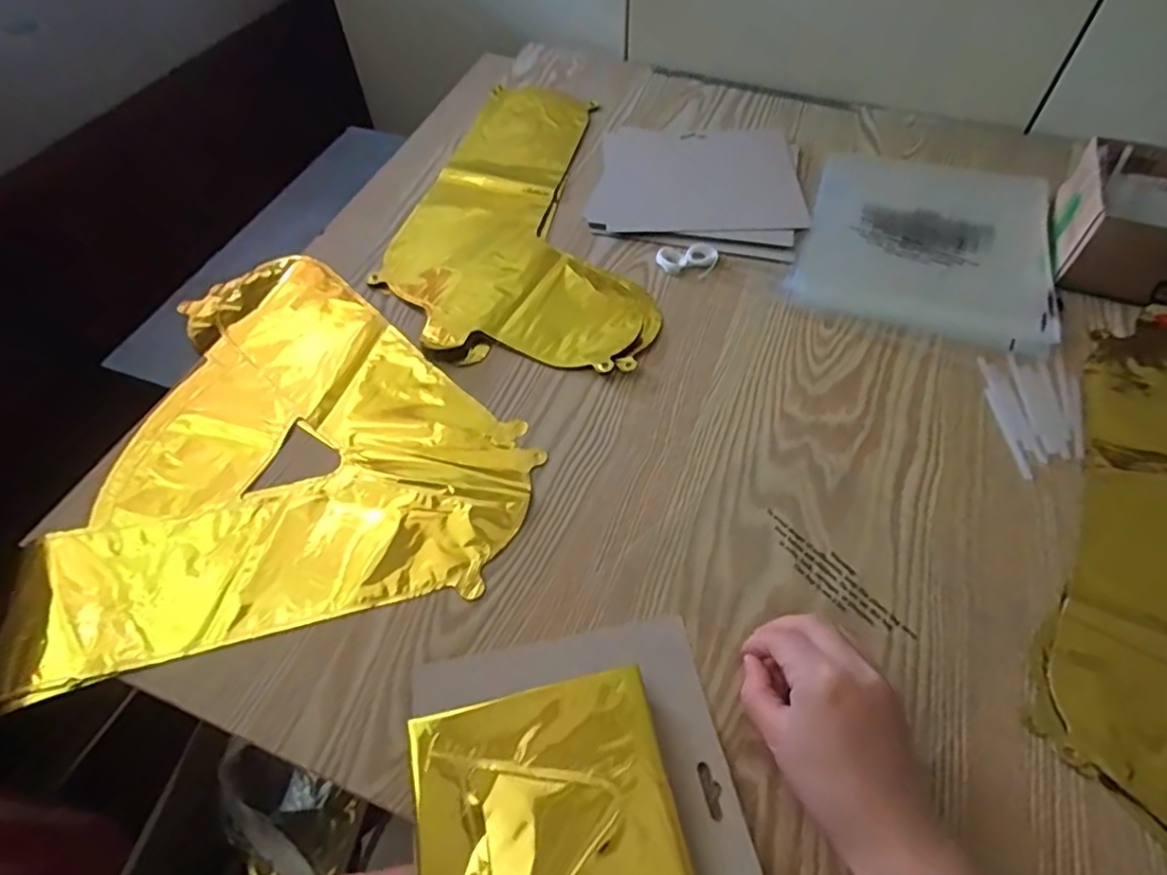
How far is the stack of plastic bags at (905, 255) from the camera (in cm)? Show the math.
Edges: (785, 281), (1060, 321)
True span ≈ 25.5 cm
Span in the image = sqrt((1060 - 785)^2 + (321 - 281)^2) = 278 px
Focal length ≈ 630 px
Distance = focal length * true span / span in the image = 630 * 25.5 / 278 = 57.8 cm
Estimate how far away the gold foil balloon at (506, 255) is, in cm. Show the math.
Edges: (369, 284), (636, 284)
True span ≈ 26.1 cm
Span in the image = 636 - 369 = 267 px
Distance = focal length * true span / span in the image = 630 * 26.1 / 267 = 61.6 cm
